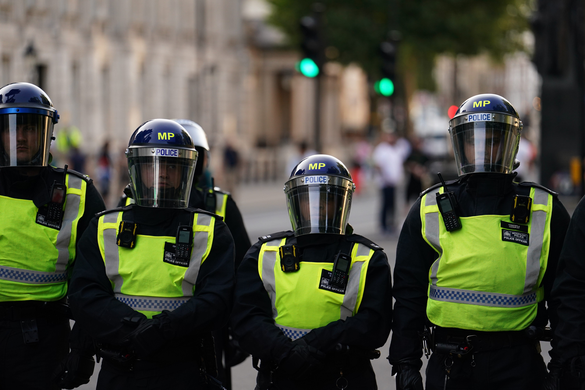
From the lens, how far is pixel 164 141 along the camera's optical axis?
795cm

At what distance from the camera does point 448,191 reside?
7.64 meters

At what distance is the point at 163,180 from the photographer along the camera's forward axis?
7.95 metres

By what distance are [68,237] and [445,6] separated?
60998 mm

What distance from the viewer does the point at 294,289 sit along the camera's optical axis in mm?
7477

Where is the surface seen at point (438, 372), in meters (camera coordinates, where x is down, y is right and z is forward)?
(0.78, 0.65, 7.43)

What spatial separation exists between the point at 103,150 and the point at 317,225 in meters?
36.9

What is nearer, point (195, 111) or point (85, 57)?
point (85, 57)

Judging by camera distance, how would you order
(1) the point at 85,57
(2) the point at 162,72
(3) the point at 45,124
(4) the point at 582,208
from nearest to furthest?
(4) the point at 582,208
(3) the point at 45,124
(1) the point at 85,57
(2) the point at 162,72

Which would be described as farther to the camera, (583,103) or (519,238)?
(583,103)

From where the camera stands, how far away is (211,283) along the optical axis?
7.53m

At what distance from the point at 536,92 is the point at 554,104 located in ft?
38.8

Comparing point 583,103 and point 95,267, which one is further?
point 583,103

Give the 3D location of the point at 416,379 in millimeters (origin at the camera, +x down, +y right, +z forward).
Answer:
(790, 532, 7191)

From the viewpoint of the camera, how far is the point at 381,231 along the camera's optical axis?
99.8 ft

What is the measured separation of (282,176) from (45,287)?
6836 cm

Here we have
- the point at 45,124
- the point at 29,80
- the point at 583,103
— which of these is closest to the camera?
the point at 45,124

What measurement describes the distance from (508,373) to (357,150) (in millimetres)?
67025

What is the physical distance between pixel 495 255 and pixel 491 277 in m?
0.10

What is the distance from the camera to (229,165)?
51.2m

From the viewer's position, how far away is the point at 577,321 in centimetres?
689

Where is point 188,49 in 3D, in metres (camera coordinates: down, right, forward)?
(-6.23, -4.44, 72.06)

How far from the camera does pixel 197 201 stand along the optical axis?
10.4m
